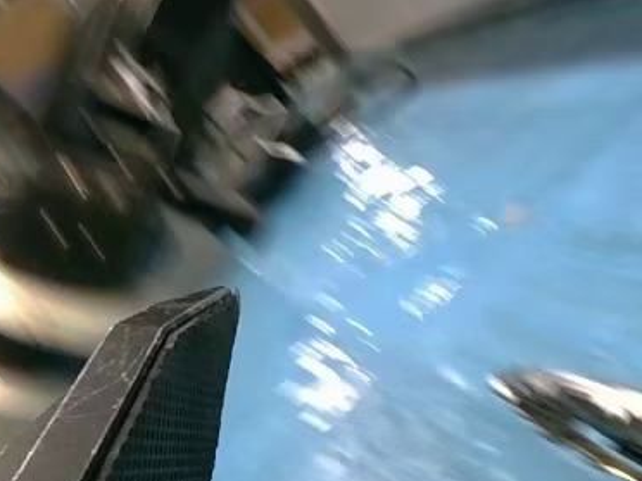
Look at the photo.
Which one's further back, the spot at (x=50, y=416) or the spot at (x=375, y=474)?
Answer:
The spot at (x=375, y=474).
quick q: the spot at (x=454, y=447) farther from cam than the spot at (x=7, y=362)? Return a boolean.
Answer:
True
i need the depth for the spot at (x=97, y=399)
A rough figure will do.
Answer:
3 inches.
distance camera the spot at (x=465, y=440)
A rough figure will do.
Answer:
12 inches.
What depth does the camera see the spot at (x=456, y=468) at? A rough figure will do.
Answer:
11 inches.
